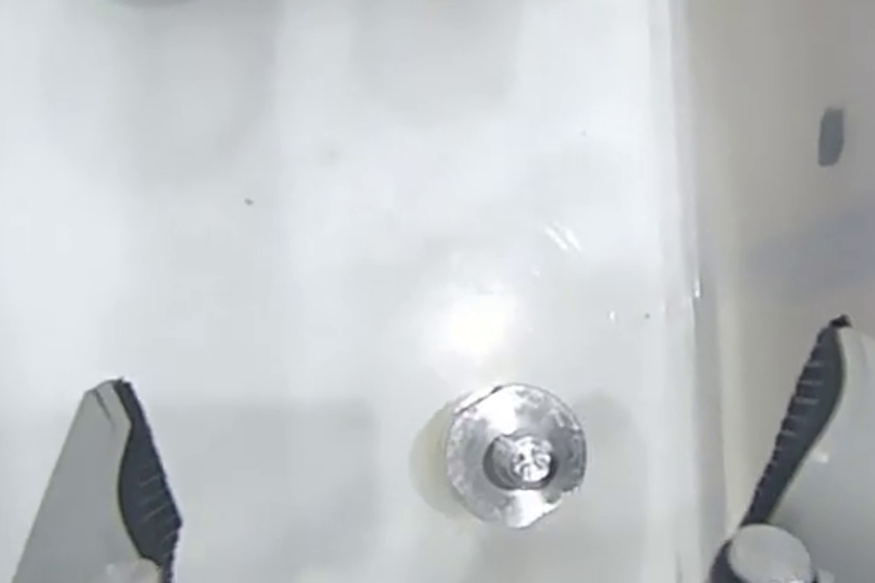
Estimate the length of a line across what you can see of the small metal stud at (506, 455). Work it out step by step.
Real span ≈ 2.5 cm
Endpoints: (451, 490), (574, 414)
Span in pixels = sqrt((574 - 451)^2 + (490 - 414)^2) = 145 px
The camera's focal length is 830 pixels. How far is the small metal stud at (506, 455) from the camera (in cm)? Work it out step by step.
Distance from the camera = focal length * real span / span in pixels = 830 * 2.5 / 145 = 14.3 cm
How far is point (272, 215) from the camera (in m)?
0.187
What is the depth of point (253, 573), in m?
0.185
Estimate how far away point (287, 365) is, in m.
0.187
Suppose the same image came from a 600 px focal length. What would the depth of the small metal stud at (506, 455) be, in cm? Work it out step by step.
Distance from the camera = focal length * real span / span in pixels = 600 * 2.5 / 145 = 10.3 cm
